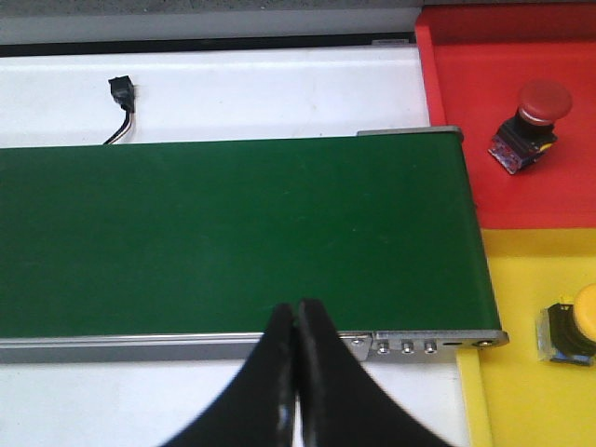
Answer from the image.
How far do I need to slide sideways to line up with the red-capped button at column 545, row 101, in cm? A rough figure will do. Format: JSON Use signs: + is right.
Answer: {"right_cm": 18}
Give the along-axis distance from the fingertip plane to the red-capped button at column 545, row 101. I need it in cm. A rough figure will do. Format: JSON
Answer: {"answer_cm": 25}
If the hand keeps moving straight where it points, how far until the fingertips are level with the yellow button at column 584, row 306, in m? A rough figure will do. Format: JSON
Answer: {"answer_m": 0.14}
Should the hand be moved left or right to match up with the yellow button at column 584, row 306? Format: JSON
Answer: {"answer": "right"}
